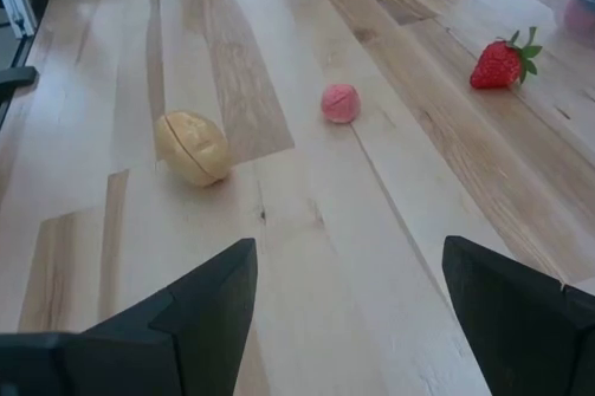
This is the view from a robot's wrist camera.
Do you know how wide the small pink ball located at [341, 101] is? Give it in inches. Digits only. 1.1
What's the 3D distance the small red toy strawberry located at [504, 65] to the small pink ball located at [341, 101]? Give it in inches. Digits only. 4.7
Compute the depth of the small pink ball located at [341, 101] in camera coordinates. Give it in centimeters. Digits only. 27.1
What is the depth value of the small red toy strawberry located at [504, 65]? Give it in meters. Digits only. 0.270
